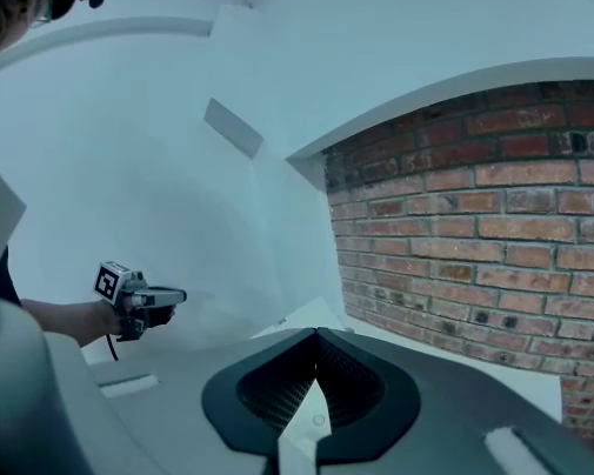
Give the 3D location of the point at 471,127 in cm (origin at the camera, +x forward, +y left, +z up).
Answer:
(23.7, -36.6, 24.7)

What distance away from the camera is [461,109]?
0.785 ft

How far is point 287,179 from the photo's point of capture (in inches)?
23.20

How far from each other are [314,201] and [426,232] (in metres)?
0.394

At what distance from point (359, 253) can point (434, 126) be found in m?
0.446

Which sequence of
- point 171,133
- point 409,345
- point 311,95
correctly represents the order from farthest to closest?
point 171,133, point 409,345, point 311,95

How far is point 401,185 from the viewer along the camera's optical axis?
0.416m

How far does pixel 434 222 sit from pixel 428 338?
1.203 ft

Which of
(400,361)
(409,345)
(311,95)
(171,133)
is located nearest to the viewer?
(400,361)

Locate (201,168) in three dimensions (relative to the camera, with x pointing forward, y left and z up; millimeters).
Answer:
(576, 338, 240)

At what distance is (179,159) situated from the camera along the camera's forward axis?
534 millimetres

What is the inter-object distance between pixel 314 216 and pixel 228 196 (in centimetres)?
32.4

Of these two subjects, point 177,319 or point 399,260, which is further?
point 177,319

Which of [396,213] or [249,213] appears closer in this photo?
[396,213]

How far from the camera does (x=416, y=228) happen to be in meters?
0.406

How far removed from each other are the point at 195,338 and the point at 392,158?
0.872 metres

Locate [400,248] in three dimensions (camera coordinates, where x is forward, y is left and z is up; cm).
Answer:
(45.7, -29.8, -3.2)

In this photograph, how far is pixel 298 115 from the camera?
1.543ft

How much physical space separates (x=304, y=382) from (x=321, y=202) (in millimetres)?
621

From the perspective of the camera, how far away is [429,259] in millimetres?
389

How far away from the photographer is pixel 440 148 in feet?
1.014

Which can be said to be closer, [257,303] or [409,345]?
[409,345]

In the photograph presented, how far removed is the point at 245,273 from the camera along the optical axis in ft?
2.179
